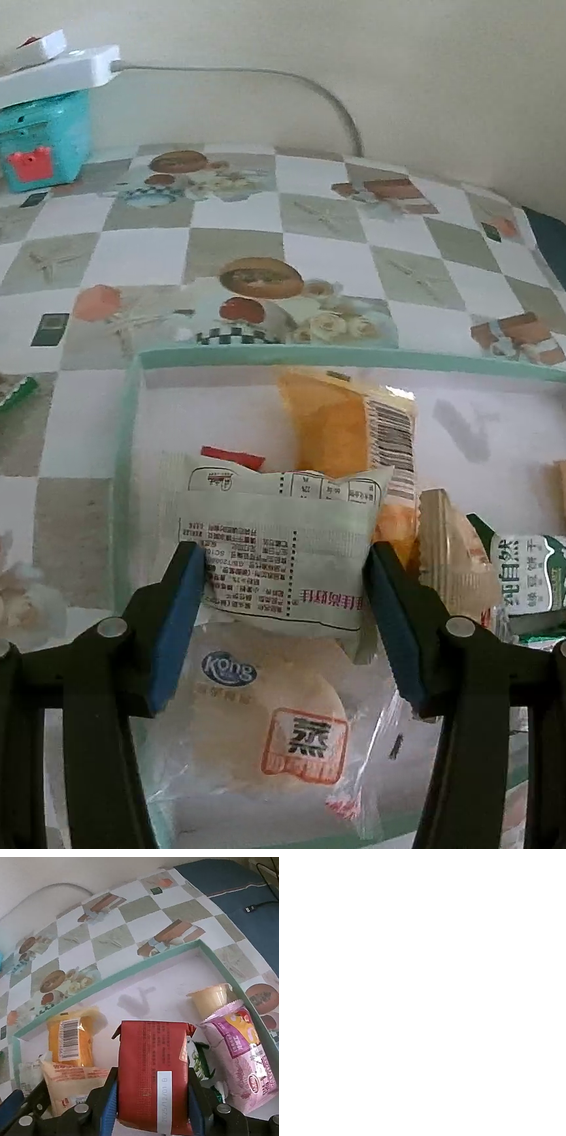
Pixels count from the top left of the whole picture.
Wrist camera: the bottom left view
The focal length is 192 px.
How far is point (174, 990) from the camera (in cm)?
22.5
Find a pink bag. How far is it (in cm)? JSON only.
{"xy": [243, 1051], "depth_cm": 14.5}
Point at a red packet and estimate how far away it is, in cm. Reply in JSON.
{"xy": [153, 1070], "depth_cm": 10.5}
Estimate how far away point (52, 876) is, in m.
0.273
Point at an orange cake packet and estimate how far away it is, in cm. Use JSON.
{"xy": [71, 1039], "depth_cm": 18.3}
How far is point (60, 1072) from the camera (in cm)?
13.9
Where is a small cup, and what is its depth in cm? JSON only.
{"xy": [212, 997], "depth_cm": 17.7}
